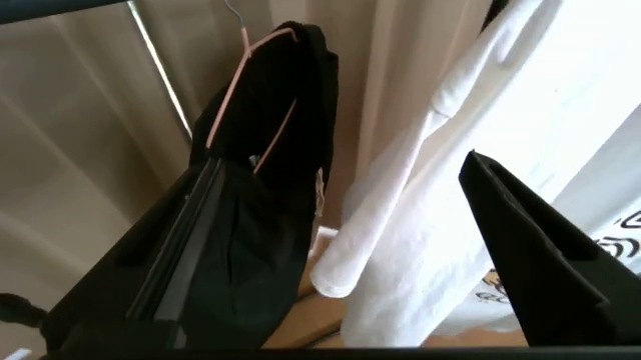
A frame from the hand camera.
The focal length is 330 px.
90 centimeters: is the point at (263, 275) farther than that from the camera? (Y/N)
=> N
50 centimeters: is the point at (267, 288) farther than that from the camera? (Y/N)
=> N
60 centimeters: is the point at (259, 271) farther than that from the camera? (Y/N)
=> N
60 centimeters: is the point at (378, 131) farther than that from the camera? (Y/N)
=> Y
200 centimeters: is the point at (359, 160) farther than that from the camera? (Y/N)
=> N
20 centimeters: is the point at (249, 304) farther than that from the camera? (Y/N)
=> Y
